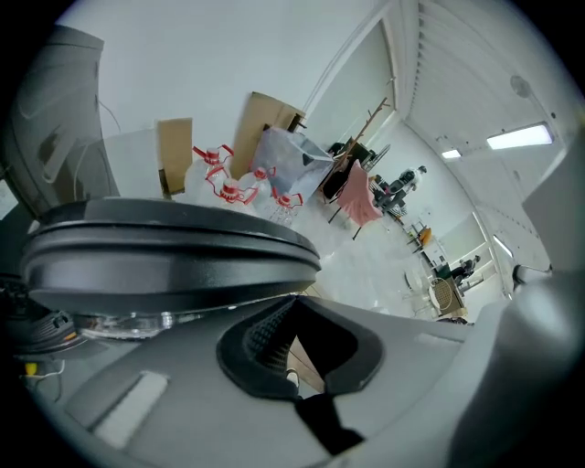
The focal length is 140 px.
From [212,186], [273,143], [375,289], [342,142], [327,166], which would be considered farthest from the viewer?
[342,142]

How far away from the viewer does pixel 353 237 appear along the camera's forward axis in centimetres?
208.2

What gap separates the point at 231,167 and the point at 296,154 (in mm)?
572

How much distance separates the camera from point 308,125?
1510 millimetres

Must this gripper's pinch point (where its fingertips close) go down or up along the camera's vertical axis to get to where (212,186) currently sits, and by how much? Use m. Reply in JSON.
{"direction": "up", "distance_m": 0.218}

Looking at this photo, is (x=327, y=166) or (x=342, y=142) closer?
(x=327, y=166)

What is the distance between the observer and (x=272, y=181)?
1.046m

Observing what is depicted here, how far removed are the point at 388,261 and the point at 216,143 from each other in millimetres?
2934

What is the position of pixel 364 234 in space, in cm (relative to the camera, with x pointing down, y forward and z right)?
(6.8, 233.5, 124.5)

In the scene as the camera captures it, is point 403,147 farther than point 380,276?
Yes

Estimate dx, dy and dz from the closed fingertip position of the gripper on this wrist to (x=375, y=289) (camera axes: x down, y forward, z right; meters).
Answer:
(0.743, 1.527, 1.077)

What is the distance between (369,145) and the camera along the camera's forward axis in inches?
138.70

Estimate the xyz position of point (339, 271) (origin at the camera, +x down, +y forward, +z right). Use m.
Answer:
(0.464, 1.509, 0.510)

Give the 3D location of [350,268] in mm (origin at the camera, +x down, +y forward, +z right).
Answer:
(473, 1632, 695)

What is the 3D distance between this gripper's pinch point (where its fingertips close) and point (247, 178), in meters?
0.859

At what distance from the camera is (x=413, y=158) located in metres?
3.155

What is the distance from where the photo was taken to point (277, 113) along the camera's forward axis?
0.883 metres

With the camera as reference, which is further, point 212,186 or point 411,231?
point 411,231

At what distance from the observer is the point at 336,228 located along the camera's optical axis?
197.8 cm

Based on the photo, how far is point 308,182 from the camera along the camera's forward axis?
44.05 inches

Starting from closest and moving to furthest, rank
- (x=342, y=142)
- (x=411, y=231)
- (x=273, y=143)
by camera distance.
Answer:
(x=273, y=143) < (x=342, y=142) < (x=411, y=231)

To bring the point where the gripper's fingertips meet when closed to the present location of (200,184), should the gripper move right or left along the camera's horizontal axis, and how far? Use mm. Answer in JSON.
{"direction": "left", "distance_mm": 389}

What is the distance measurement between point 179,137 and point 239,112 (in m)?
0.414

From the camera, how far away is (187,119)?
1.678ft

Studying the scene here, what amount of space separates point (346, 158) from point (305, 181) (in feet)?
3.475

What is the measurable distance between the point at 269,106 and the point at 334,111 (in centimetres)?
131.5

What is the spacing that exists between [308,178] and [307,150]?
0.406 m
